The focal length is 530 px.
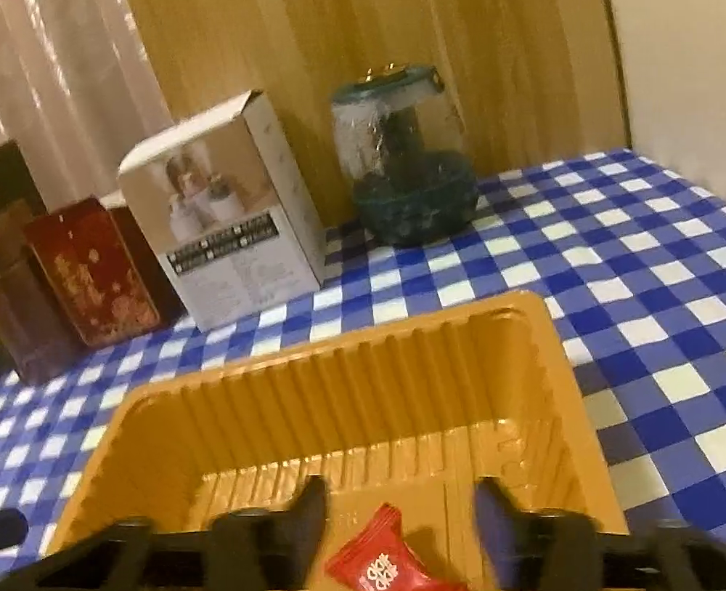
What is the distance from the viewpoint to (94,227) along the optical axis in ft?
1.635

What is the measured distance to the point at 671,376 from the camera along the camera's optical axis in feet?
0.919

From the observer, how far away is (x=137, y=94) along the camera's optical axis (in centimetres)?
133.4

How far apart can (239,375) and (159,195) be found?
22.8 cm

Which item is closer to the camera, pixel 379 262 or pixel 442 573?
pixel 442 573

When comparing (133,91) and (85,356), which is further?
(133,91)

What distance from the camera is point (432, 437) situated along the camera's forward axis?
304 millimetres

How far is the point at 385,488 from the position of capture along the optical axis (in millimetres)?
285

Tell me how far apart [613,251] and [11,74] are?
1.586 meters

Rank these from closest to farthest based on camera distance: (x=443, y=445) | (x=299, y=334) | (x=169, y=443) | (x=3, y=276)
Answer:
(x=443, y=445) < (x=169, y=443) < (x=299, y=334) < (x=3, y=276)

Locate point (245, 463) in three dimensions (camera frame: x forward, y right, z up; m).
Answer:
(0.332, -0.077, -0.106)

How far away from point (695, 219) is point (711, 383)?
0.702 ft

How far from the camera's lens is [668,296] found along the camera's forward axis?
343mm

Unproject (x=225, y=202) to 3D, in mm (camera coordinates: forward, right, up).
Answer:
(465, -121, 83)

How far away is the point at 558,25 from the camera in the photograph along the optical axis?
0.535m

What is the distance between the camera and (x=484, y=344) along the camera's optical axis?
0.941 feet

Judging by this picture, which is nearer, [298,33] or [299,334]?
[299,334]

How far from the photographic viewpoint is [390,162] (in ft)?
1.566

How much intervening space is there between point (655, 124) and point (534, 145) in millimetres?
147

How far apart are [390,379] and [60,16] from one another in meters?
1.469

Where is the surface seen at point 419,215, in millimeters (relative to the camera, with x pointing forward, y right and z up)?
(502, 52, 75)

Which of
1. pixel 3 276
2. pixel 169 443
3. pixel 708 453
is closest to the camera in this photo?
pixel 708 453

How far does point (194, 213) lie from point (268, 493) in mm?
267
